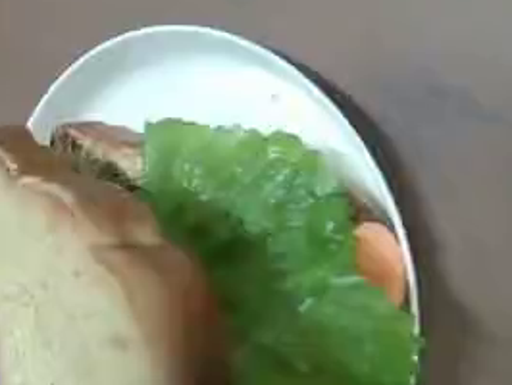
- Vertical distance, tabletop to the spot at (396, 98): 0.0 cm
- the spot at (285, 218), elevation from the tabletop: 3.4 cm
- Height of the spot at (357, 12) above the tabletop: 0.0 cm
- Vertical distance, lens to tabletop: 21.1 cm
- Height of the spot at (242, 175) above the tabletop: 3.4 cm
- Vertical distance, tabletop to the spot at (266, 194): 3.4 cm
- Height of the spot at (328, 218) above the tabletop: 3.0 cm
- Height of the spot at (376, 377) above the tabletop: 3.9 cm
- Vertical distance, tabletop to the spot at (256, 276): 4.3 cm
